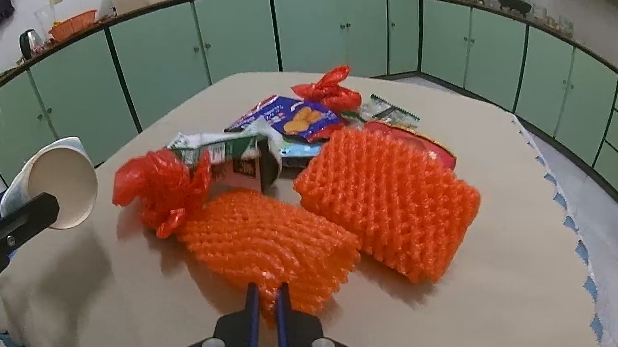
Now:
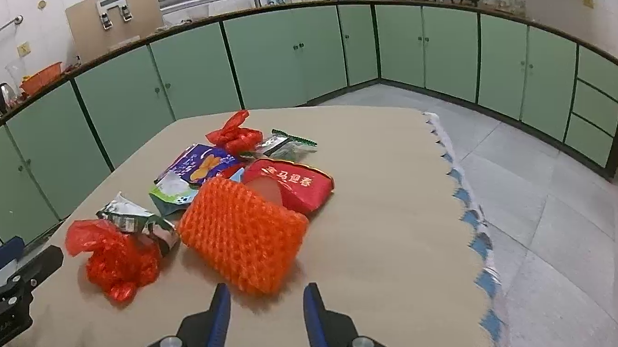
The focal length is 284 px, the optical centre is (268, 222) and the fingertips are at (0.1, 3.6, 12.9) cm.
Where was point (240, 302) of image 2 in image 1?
[388, 290]
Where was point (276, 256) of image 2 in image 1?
[452, 235]
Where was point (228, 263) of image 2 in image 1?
[389, 238]
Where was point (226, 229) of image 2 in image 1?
[387, 194]
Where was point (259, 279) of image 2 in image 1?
[433, 261]
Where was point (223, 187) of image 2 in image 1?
[380, 141]
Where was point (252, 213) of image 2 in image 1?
[430, 178]
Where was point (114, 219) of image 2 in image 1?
[184, 155]
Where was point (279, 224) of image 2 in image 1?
[461, 197]
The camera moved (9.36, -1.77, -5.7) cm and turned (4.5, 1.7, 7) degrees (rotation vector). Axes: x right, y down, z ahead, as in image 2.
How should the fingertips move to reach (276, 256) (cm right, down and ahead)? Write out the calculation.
Same point in image 1: (452, 235)
Lens distortion: too large to triangulate
Depth by eye ≈ 19.1 cm
Right of the camera = (x - centre x) × depth / focal length = (276 - 268) × 19.1 / 284 = 0.5 cm
Down from the camera = (y - centre y) × depth / focal length = (256 - 222) × 19.1 / 284 = 2.3 cm
Offset = (right, down, depth) - fingertips = (0.5, 2.3, 19.1) - (0.1, 3.6, 12.9) = (0.4, -1.3, 6.2) cm
Is that point where the fingertips would close? no
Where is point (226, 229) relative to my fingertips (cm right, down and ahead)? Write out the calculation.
Same point in image 1: (387, 194)
Lens distortion: small
Without the rotation = (387, 194) rotated by (-4.5, -1.7, -7) degrees = (374, 203)
Parallax in x = 374 - 226 = 148 px
Pixels from centre = 374 - 268 = 106 px
Depth = (focal length × move right - pixels from centre × move ahead) / parallax = (284 × 9.36 - 106 × (-5.7)) / 148 = (2658.24 - (-604.2)) / 148 = 3262.44 / 148 = 22.0 cm
Right of the camera = (x - centre x) × depth / focal length = (226 - 268) × 22.0 / 284 = -3.3 cm
Down from the camera = (y - centre y) × depth / focal length = (229 - 222) × 22.0 / 284 = 0.5 cm
Offset = (right, down, depth) - fingertips = (-3.3, 0.5, 22.0) - (0.1, 3.6, 12.9) = (-3.4, -3.1, 9.1) cm
Is that point where the fingertips would close? no
